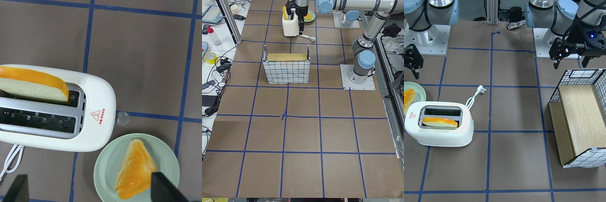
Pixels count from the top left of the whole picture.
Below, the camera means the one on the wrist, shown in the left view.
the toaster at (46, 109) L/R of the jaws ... Left.
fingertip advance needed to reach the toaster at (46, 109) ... 16.6 cm.
